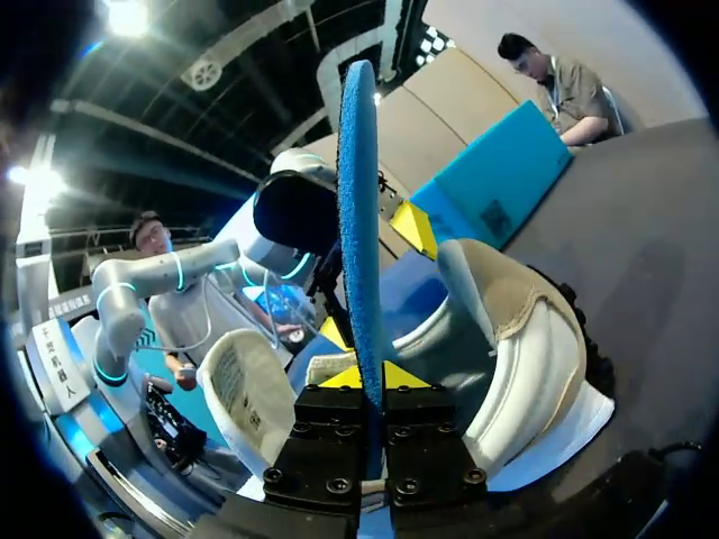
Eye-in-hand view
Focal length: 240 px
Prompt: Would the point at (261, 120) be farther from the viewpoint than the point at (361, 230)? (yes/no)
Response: Yes.

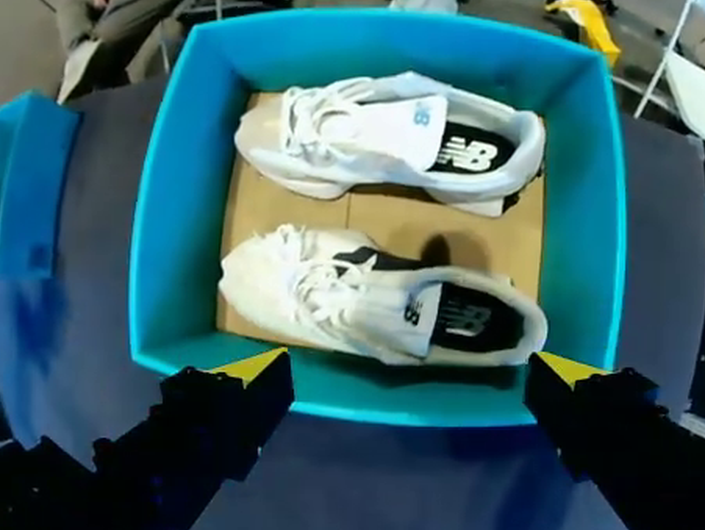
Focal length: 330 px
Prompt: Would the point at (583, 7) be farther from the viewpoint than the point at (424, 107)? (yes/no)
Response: Yes.

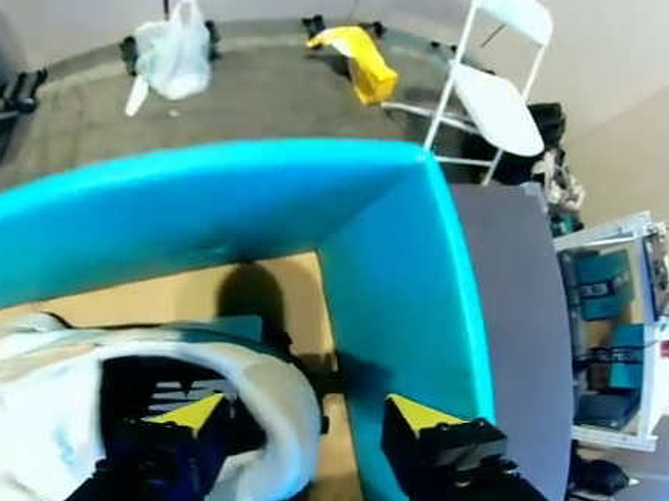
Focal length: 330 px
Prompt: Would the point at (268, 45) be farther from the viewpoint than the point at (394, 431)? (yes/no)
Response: Yes.

